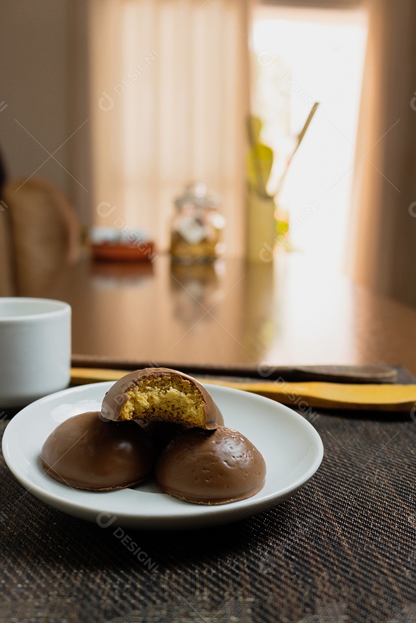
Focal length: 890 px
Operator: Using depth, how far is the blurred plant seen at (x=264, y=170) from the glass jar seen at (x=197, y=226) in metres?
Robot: 0.18
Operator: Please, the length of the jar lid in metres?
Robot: 0.09
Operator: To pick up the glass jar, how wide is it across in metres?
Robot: 0.11
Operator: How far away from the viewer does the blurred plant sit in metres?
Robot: 1.77
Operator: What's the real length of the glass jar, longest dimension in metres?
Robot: 0.17
